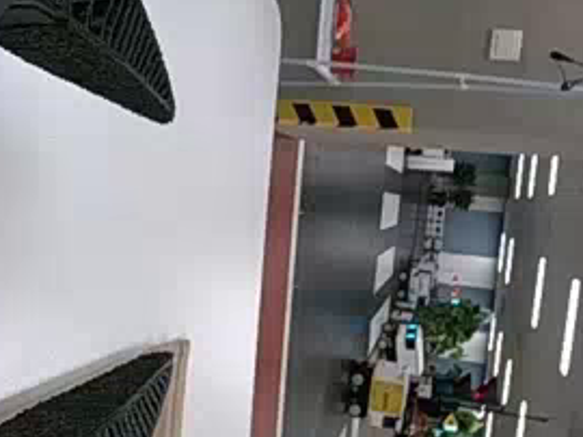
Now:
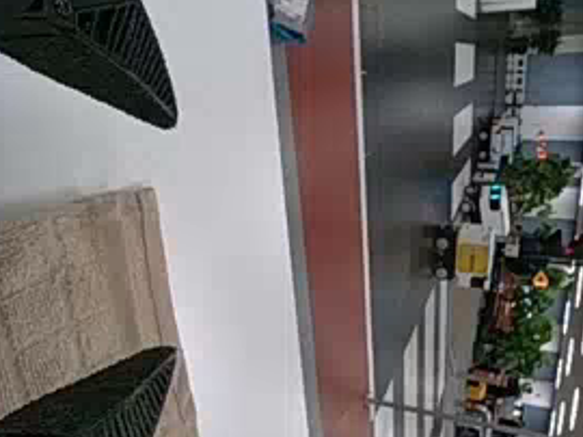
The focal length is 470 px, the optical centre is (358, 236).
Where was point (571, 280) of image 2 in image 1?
[480, 425]
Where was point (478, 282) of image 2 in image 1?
[390, 422]
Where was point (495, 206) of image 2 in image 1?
[410, 345]
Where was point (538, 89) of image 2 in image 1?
[454, 239]
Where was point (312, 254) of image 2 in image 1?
hidden
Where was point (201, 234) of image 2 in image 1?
[204, 371]
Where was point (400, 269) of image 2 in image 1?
[314, 403]
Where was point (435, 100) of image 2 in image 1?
[362, 241]
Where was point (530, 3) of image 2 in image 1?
[448, 166]
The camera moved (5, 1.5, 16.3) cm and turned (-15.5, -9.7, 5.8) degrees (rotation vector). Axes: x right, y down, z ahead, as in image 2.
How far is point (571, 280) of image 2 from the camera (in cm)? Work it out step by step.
Match in image 1: (480, 425)
Lens distortion: small
With the camera's turn undone = (480, 425) rotated by (15.5, 9.7, -5.8) degrees = (571, 279)
Shift in y = 279 - 280 = -1 px, too small to triangulate
Depth by eye ≈ 1350.6 cm
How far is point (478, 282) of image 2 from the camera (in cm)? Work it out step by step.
Match in image 1: (390, 422)
Lens distortion: small
With the camera's turn undone = (390, 422) rotated by (15.5, 9.7, -5.8) degrees = (479, 281)
Shift in x = 479 - 478 = 1 px, too small to triangulate
Depth by eye ≈ 559.4 cm
